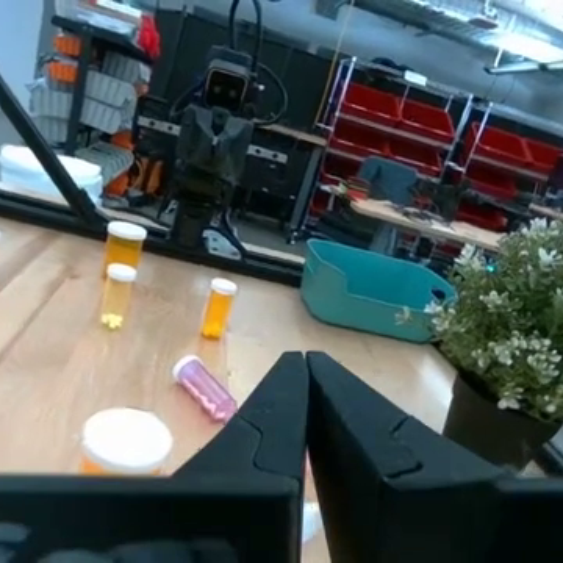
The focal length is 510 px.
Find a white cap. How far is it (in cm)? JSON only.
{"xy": [127, 444], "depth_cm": 25.3}
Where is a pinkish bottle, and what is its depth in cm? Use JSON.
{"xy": [190, 372], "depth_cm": 42.8}
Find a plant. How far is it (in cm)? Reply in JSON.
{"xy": [557, 327], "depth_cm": 35.1}
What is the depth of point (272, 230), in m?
4.551
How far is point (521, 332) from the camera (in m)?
0.356
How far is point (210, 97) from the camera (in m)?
0.587
